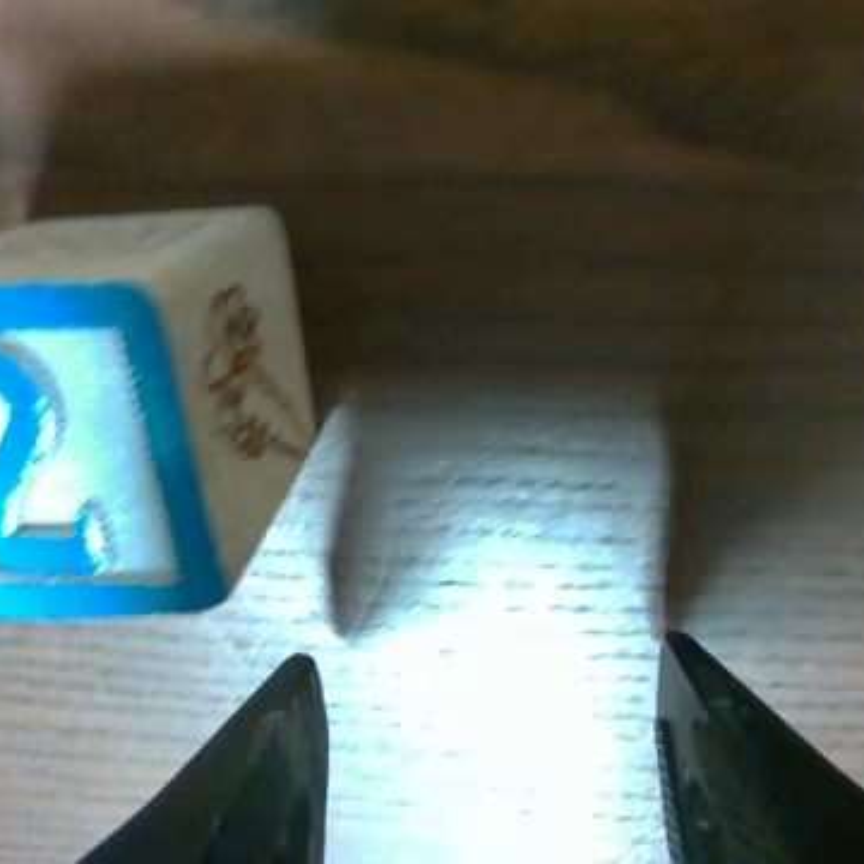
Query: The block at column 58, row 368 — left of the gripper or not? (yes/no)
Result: Yes.
